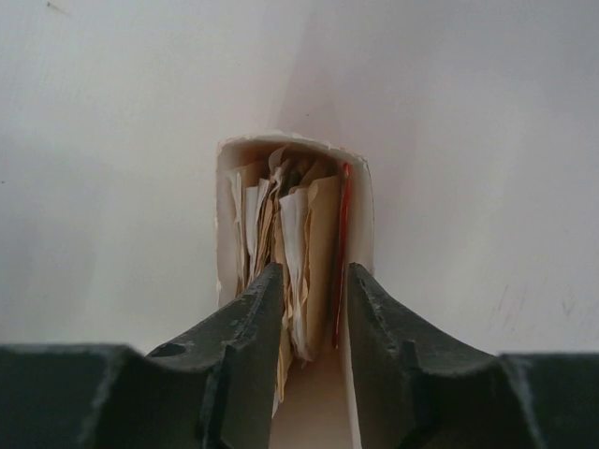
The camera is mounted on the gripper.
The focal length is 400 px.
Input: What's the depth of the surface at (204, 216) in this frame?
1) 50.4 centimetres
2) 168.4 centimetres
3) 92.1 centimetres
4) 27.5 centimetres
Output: 4
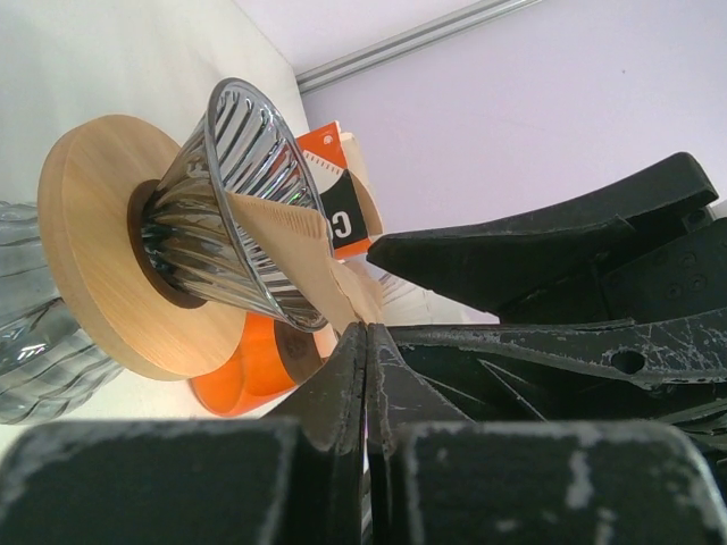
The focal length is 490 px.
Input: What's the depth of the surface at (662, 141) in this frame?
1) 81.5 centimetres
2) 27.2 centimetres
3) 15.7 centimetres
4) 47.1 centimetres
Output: 1
